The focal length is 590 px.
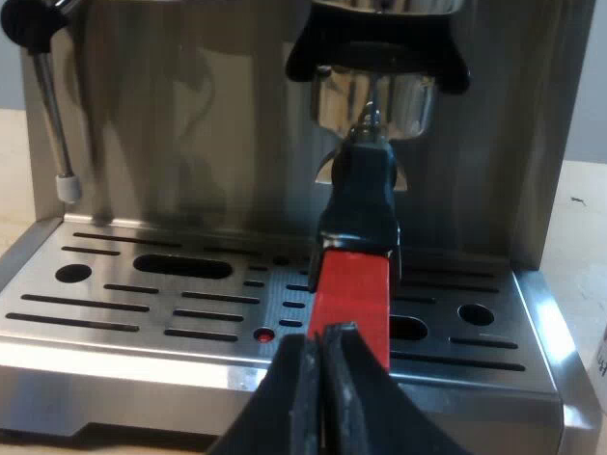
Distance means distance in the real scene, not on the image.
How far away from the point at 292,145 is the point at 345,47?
0.319ft

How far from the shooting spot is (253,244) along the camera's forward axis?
0.367m

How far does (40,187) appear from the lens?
0.375 metres

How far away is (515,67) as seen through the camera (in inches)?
12.42

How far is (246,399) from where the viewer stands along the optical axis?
272 millimetres

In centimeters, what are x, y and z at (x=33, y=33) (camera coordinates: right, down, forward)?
(-13.9, -10.0, 31.0)

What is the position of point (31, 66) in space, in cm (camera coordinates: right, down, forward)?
(-15.1, -8.9, 33.5)

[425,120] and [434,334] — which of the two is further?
[434,334]

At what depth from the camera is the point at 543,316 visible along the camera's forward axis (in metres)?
0.322

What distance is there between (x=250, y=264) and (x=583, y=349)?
22.3 cm

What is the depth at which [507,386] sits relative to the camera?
0.891 ft

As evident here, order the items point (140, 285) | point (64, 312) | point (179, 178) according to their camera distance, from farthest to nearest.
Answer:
point (179, 178) → point (140, 285) → point (64, 312)

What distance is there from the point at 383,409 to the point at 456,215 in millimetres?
287

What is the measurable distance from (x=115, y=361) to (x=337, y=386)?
0.208 meters

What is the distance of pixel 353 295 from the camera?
0.156m

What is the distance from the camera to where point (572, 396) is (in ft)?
0.889

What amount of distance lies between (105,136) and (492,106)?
0.223m

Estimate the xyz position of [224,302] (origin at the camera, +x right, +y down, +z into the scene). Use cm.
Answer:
(-4.2, 4.0, 31.5)

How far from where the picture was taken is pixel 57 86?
34.3cm

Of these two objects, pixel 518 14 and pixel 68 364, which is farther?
pixel 518 14

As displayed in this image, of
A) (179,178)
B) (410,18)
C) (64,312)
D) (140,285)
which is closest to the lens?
(410,18)

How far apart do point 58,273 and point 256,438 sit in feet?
0.941
